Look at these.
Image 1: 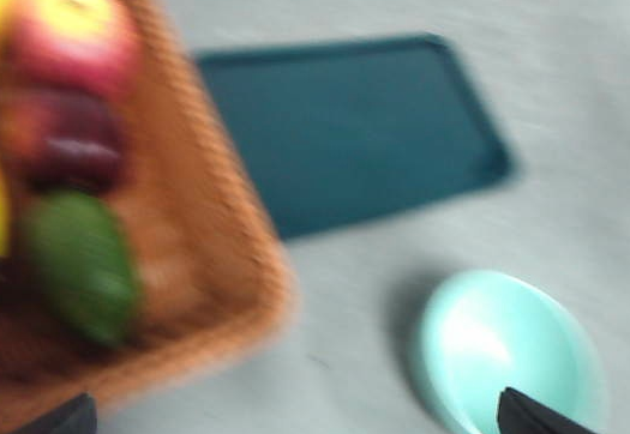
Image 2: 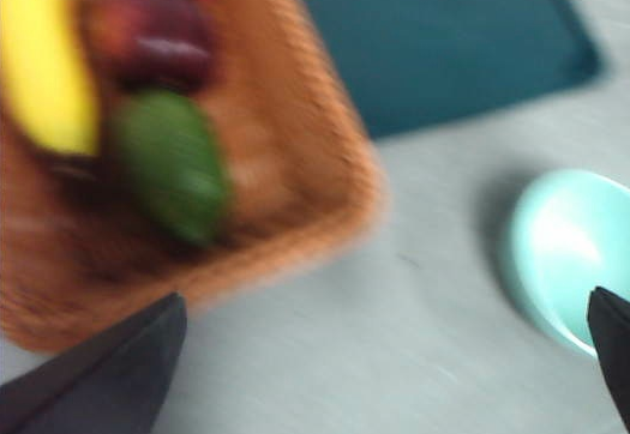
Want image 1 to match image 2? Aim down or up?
down
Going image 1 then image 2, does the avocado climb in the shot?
yes
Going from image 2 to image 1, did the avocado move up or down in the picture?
down
